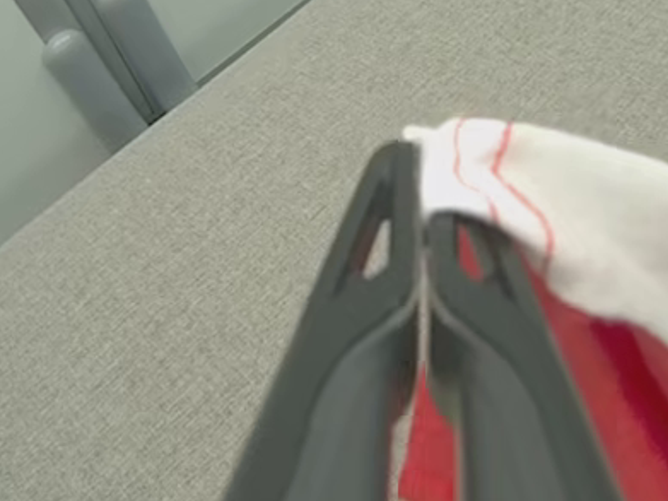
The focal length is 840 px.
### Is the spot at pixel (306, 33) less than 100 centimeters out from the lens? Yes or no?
Yes.

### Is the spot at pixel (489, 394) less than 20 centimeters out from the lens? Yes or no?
Yes.

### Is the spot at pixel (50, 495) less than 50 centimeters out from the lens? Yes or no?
Yes.

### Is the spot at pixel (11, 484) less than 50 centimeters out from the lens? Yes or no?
Yes.

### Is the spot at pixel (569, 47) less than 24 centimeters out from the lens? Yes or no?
No.

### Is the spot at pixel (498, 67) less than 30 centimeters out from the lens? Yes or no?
No.

